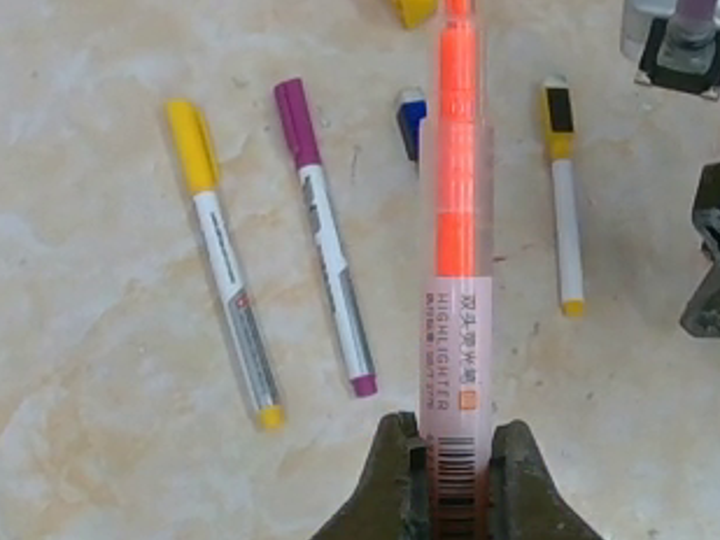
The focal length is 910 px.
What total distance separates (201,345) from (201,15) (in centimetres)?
14.8

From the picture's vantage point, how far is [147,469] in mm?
355

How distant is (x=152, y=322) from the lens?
37.2cm

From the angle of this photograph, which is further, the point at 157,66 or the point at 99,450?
the point at 157,66

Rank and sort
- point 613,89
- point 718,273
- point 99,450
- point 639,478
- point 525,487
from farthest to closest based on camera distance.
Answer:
point 613,89, point 639,478, point 99,450, point 718,273, point 525,487

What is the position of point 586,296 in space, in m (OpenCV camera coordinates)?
(0.101, 0.012, 0.400)

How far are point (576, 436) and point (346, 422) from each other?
0.326 feet

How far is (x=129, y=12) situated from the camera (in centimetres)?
41.0

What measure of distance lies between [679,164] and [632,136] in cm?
2.6

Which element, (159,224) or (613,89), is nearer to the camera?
(159,224)

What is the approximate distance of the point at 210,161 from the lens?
1.289 feet

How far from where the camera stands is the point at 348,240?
0.393 metres

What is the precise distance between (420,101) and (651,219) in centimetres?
12.1

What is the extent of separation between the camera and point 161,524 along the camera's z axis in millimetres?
349

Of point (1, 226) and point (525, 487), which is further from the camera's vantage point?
point (1, 226)

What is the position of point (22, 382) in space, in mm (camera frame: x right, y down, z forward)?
(-127, 43, 358)

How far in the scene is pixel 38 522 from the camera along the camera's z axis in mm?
344

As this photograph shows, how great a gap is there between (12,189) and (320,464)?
6.45 inches

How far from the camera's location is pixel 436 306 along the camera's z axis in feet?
0.388

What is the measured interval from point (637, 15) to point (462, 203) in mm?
146

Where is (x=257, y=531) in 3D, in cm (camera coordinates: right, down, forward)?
(-3.9, 10.2, 35.3)

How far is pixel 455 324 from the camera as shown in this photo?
0.117 metres

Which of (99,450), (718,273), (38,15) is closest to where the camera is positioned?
(718,273)
